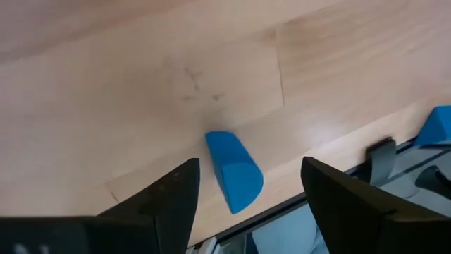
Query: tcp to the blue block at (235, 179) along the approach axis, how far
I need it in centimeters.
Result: 0.6 cm
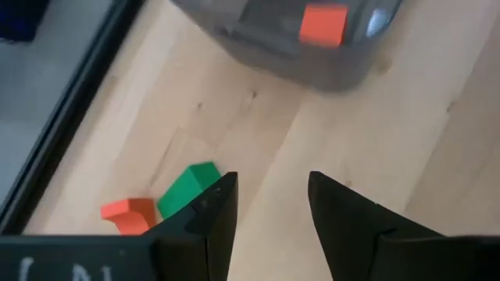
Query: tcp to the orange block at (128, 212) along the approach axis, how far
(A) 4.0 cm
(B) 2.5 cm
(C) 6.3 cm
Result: (C)
